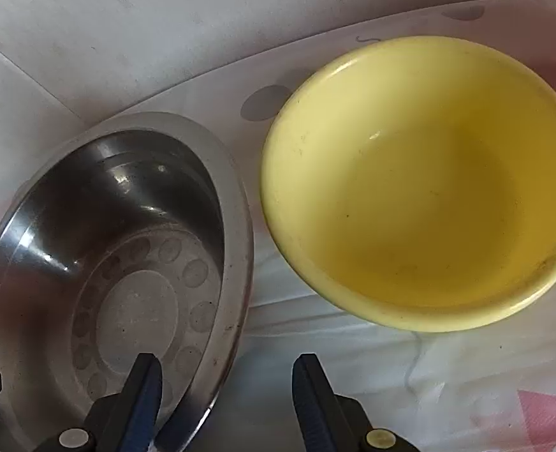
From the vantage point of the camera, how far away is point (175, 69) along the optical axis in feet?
0.880

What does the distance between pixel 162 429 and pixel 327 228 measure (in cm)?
9.2

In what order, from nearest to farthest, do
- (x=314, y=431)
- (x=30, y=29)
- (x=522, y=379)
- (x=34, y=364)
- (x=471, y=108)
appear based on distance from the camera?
(x=314, y=431) → (x=522, y=379) → (x=471, y=108) → (x=34, y=364) → (x=30, y=29)

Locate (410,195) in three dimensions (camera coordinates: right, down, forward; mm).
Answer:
(56, -13, 158)

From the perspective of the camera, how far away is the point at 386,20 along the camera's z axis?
218 millimetres

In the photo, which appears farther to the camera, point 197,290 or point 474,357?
point 197,290

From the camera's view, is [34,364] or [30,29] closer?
[34,364]

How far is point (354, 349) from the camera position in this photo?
13.9cm

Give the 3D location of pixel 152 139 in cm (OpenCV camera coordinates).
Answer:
(-5.4, -3.8, 16.2)

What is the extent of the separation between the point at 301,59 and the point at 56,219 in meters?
0.172

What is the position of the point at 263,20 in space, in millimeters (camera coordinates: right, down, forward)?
(-6, -143, 247)

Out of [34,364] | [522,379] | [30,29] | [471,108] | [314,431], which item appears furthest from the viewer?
[30,29]

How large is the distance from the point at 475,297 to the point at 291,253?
2.72 inches

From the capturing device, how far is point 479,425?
0.359 feet

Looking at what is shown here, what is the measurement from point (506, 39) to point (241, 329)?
20.7 centimetres

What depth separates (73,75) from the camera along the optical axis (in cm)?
25.2

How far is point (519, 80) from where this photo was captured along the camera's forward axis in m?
0.120

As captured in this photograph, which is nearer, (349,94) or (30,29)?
(349,94)

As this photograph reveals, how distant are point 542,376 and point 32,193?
9.88 inches

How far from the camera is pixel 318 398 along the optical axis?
0.094m

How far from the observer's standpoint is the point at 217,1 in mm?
229

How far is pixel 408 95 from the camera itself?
0.499 ft

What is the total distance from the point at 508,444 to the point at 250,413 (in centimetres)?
9.9
